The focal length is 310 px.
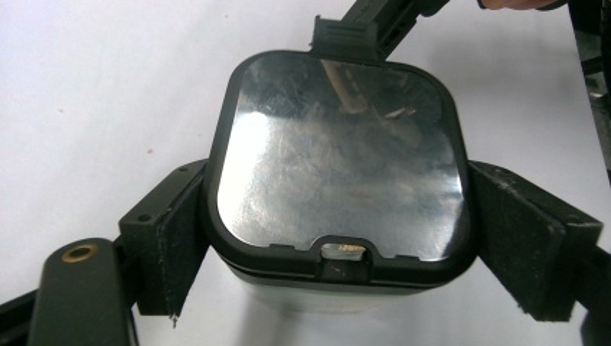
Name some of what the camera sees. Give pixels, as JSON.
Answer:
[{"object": "black mirror-topped lid", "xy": [339, 166]}]

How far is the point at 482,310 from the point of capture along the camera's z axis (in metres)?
0.156

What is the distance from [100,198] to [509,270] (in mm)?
187

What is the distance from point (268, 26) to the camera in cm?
24.1

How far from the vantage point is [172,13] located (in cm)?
24.1

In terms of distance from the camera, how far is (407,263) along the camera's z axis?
72mm

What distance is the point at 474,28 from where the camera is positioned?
25.4 centimetres

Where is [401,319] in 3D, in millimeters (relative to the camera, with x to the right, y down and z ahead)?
(47, 71, 152)

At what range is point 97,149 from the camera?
18.3 cm

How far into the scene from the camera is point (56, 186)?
0.170m

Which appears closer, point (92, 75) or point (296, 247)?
point (296, 247)

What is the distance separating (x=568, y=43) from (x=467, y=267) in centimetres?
28.2

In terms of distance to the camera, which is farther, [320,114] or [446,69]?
[446,69]

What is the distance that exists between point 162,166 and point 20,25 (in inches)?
6.54

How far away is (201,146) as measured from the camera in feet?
0.617

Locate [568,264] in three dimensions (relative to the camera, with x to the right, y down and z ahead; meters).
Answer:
(0.053, 0.019, 0.063)

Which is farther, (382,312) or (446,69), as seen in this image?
(446,69)

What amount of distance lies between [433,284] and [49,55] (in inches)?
10.69
